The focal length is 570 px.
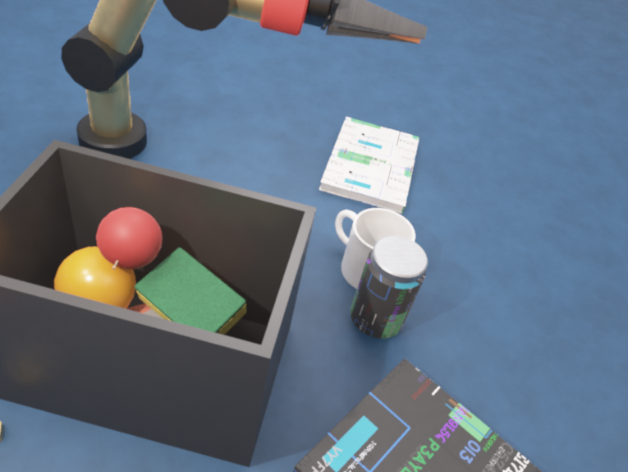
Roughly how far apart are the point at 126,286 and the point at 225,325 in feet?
0.383

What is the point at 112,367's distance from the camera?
54.4 cm

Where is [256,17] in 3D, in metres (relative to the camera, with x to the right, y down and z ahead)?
(-0.070, -0.267, 0.701)

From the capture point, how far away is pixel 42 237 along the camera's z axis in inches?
25.23

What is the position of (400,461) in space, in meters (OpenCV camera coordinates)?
(0.092, 0.240, 0.607)

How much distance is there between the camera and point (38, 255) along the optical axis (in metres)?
0.642

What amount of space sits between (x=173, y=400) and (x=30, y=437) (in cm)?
18.6

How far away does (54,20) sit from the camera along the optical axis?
125.0cm

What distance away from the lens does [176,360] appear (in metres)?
0.513

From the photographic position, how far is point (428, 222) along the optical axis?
0.976 metres

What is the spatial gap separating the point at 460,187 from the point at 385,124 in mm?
215

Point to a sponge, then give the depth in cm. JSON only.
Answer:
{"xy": [190, 294], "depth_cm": 60.5}

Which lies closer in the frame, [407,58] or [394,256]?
[394,256]

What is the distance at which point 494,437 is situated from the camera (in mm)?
646

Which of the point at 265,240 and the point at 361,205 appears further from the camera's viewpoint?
the point at 361,205

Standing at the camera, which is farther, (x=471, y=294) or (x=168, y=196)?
(x=471, y=294)

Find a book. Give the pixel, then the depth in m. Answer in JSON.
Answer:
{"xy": [371, 165], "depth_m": 1.033}

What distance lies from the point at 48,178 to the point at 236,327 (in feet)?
0.966

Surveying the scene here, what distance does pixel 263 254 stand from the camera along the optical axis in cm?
67.6

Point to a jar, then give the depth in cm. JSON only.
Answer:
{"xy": [388, 286], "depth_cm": 70.7}
